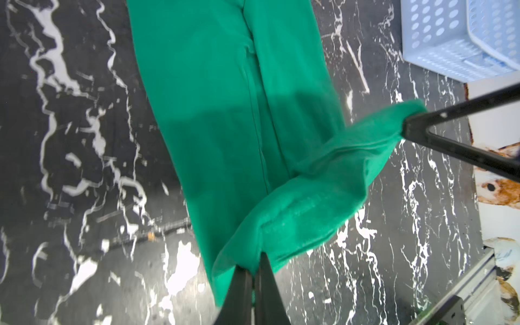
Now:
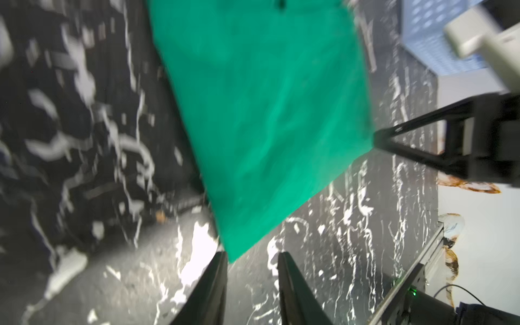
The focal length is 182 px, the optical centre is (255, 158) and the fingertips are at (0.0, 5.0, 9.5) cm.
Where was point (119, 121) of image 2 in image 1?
[121, 166]
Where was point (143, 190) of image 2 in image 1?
[137, 215]
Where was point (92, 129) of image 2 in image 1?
[103, 173]
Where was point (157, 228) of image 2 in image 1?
[148, 245]
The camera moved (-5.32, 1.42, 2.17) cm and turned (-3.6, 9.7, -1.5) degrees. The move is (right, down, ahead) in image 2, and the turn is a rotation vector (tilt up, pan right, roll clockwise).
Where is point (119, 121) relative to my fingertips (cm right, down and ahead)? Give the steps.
Same point in image 1: (121, 166)
Lens distortion: small
Corrected for the turn = (121, 166) rotated by (3.6, -9.7, 1.5) degrees = (66, 150)
Shift in x = 66 - 119 = -53 px
Pixels from centre = 66 - 255 = -189 px
Depth = (focal length * move right - pixels from centre * move ahead) / shift = (182 * (-5.32) - (-189) * 2.17) / (-53) = (-968.24 - (-410.13)) / (-53) = -558.11 / (-53) = 10.5 cm
Right of the camera = (x - centre x) * depth / focal length = (119 - 255) * 10.5 / 182 = -7.8 cm
Down from the camera = (y - centre y) * depth / focal length = (121 - 158) * 10.5 / 182 = -2.1 cm
Offset = (right, down, depth) - fingertips = (-7.8, -2.1, 10.5) - (0.0, 5.0, 9.5) = (-7.8, -7.1, 1.0) cm
Between the fingers? no
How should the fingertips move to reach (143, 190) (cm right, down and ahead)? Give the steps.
Same point in image 1: (137, 215)
Lens distortion: small
Corrected for the turn = (137, 215) rotated by (3.6, -9.7, 1.5) degrees = (89, 206)
Shift in x = 89 - 143 = -54 px
Pixels from centre = 89 - 255 = -166 px
Depth = (focal length * move right - pixels from centre * move ahead) / shift = (182 * (-5.32) - (-166) * 2.17) / (-54) = (-968.24 - (-360.22)) / (-54) = -608.02 / (-54) = 11.3 cm
Right of the camera ~ -6.9 cm
Down from the camera ~ 1.8 cm
Offset = (right, down, depth) - fingertips = (-6.9, 1.8, 11.3) - (0.0, 5.0, 9.5) = (-6.9, -3.2, 1.8) cm
Between the fingers? no
